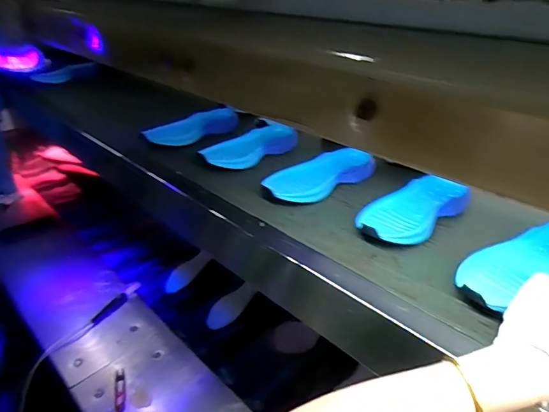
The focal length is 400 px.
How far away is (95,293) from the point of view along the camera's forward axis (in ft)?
5.301

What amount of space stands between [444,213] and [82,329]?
0.865 metres

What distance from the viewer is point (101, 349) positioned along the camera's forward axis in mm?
955

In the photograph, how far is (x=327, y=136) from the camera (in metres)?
0.292

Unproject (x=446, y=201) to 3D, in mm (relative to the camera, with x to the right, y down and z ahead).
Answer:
(272, -7, 628)

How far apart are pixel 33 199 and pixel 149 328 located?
948 millimetres

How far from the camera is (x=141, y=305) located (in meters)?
1.039

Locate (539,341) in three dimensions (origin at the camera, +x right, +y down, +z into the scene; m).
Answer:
(0.252, 0.129, 0.379)

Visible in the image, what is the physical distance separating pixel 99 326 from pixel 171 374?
213 mm

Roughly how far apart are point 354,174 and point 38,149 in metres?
1.460

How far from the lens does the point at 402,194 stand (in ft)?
2.126

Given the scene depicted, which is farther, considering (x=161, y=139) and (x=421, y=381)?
(x=161, y=139)

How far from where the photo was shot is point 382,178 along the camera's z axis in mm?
762

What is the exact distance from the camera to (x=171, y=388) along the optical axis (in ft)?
3.111

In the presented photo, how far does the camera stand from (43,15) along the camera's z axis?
31.64 inches

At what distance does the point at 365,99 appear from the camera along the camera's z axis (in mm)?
254

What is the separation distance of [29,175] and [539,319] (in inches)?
79.96

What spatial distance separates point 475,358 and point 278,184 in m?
0.408

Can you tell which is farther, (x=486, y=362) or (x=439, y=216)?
(x=439, y=216)

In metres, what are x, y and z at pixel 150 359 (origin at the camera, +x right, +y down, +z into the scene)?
(-0.291, 0.361, 0.938)

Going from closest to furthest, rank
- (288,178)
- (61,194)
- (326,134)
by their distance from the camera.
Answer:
(326,134) < (288,178) < (61,194)

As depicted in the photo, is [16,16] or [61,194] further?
[61,194]

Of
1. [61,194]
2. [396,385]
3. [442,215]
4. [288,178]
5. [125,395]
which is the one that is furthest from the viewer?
[61,194]
